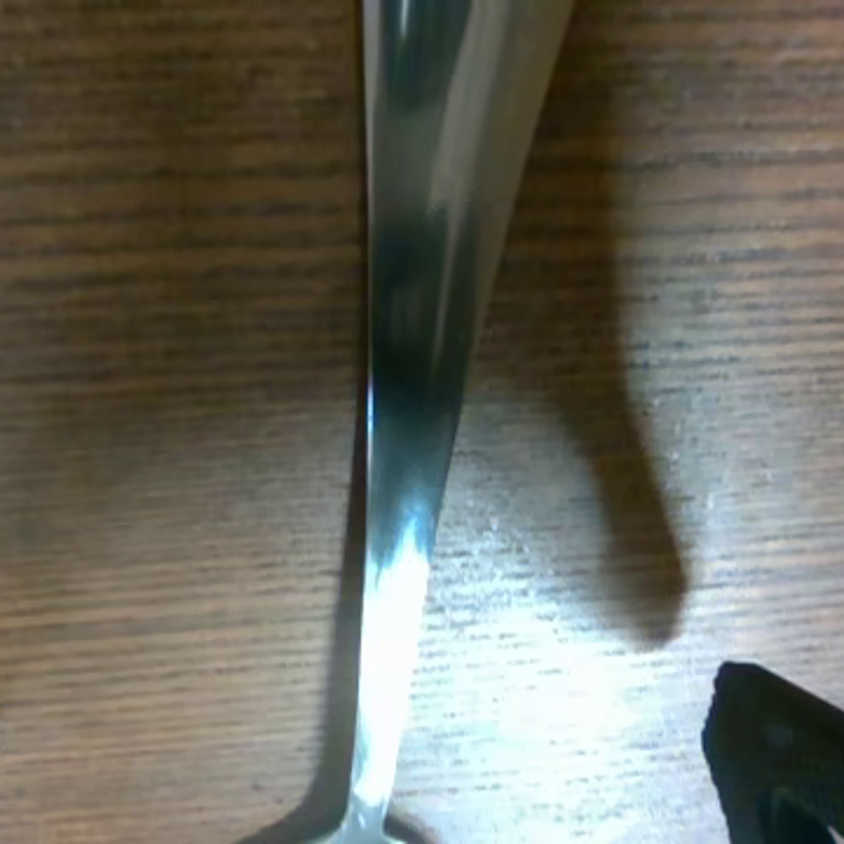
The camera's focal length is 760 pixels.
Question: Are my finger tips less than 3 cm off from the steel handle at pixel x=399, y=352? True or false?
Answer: false

